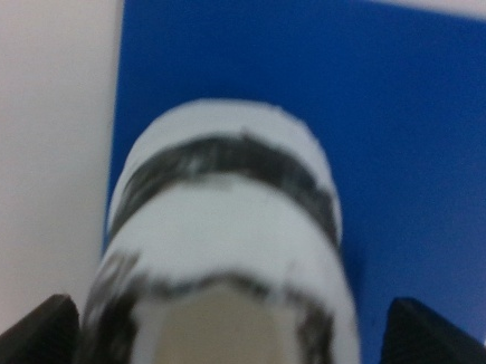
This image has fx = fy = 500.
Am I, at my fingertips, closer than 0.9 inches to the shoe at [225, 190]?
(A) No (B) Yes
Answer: A
